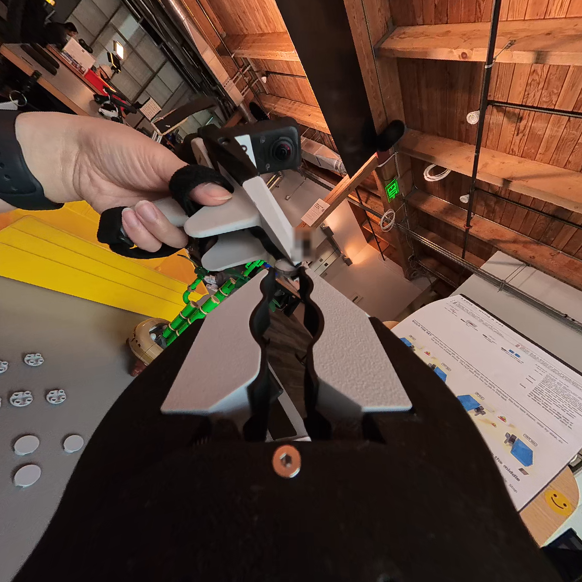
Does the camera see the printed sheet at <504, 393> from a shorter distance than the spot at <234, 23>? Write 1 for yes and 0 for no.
1
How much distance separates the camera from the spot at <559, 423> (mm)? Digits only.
357
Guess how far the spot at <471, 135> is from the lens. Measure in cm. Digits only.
289.5
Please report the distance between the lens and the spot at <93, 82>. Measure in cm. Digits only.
280.6
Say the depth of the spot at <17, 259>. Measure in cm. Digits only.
30.8
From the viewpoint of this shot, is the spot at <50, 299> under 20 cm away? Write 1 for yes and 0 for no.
0
